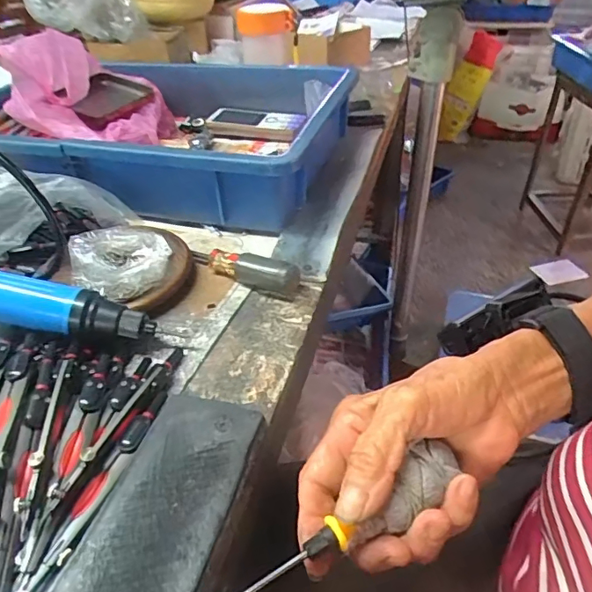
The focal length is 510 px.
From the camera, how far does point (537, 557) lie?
0.267 meters

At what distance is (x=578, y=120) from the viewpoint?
1822 millimetres

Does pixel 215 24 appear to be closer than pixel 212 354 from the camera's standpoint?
No

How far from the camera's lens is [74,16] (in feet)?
2.666

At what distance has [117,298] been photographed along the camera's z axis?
0.375 meters

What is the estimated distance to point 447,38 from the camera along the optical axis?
2.447 ft

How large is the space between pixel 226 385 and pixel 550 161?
7.162ft

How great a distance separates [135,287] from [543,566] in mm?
307

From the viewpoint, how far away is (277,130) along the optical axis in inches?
24.11

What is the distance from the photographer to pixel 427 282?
1.588 meters

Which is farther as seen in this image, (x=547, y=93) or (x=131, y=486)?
(x=547, y=93)

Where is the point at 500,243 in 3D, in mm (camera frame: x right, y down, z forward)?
(689, -178, 1737)

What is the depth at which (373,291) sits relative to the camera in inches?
46.52

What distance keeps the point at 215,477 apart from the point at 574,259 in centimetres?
156.9

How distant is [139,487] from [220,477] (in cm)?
4.0

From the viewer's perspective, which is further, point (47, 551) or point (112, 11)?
point (112, 11)

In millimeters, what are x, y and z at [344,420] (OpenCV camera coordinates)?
(24, 63, 259)

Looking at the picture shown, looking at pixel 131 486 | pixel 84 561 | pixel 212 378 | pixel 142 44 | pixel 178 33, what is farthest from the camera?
pixel 178 33

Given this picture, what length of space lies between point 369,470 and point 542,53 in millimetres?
2486

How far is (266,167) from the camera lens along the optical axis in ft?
1.305

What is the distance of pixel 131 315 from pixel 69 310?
4.0cm

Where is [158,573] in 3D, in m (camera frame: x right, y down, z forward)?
(-0.059, 0.120, 0.219)

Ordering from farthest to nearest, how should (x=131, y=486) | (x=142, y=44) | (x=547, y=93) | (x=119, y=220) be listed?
(x=547, y=93)
(x=142, y=44)
(x=119, y=220)
(x=131, y=486)
